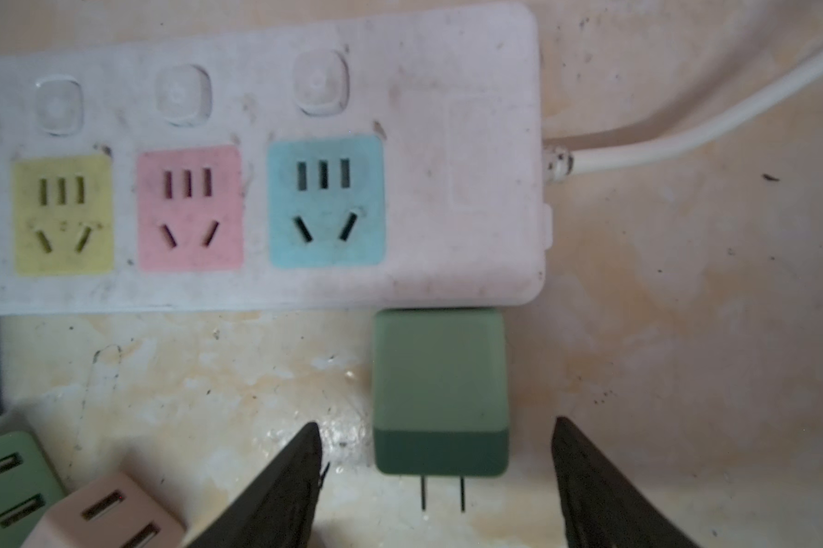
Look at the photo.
Query: How far ahead of the fingertips is the white power strip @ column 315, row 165, measured along the gripper's pointing direction? Roughly is fine. Say it as you would aloud.
Result: thirty millimetres
Query: In this wrist-cam shot, is the white power strip on the left or the right side of the fingers?
Result: left
Query: Seen from my wrist camera, is the white power strip above or below my line, and how far? Roughly is fine. Say it as you would aloud.
Result: up seventy-two millimetres
